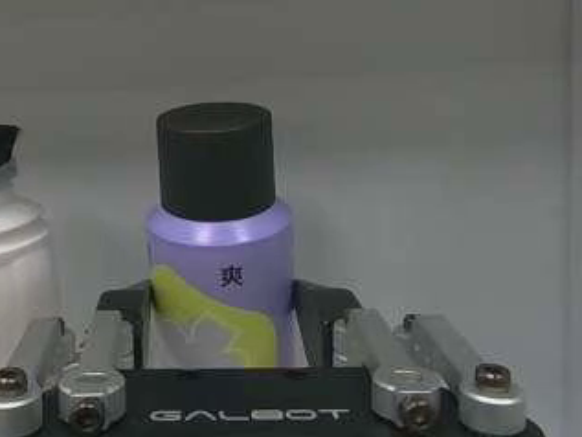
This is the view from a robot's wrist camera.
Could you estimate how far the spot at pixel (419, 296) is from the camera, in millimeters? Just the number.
276
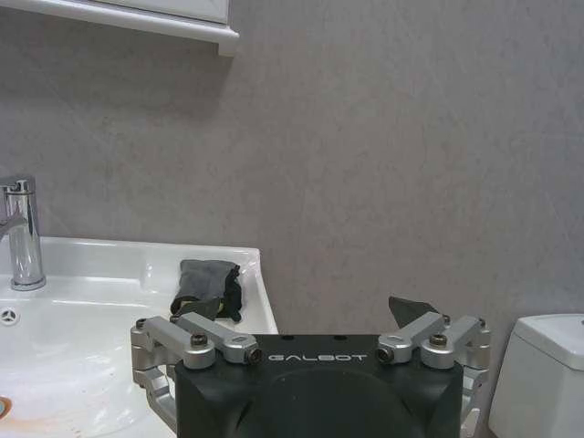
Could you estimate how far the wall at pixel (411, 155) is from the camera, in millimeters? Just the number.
762
